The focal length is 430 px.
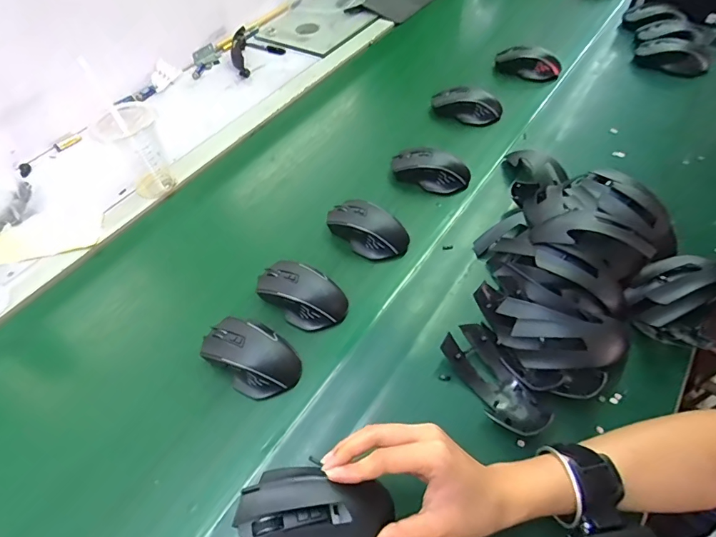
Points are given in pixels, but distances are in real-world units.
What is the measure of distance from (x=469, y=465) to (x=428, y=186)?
431 mm

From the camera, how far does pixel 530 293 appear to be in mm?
485

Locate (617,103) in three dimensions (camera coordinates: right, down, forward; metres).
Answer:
(0.471, -0.302, 0.830)

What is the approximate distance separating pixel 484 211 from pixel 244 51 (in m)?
0.651

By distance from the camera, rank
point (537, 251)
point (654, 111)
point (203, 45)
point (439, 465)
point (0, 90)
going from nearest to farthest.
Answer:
point (439, 465)
point (537, 251)
point (0, 90)
point (654, 111)
point (203, 45)

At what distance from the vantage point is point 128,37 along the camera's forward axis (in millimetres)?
805

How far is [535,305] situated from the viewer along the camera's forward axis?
0.473 metres

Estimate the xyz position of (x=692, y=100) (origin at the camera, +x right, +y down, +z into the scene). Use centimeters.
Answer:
(59.0, -29.9, 81.9)

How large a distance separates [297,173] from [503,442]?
0.494 metres

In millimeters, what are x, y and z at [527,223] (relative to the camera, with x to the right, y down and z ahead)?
(211, -56, 563)

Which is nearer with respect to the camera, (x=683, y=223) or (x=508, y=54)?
(x=683, y=223)

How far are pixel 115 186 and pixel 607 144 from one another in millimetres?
820

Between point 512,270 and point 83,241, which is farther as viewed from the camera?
point 83,241

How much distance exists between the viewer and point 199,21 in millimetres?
897

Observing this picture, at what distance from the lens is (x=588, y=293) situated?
48.6 cm

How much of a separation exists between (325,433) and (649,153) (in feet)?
2.449

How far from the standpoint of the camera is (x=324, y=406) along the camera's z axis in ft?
1.496

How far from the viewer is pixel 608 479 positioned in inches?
14.19

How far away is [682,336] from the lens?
483mm

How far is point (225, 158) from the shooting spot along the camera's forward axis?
27.46 inches

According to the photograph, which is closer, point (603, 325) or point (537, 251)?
point (603, 325)

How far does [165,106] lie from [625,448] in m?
0.921

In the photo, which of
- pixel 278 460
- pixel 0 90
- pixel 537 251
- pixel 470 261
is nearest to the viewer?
pixel 278 460
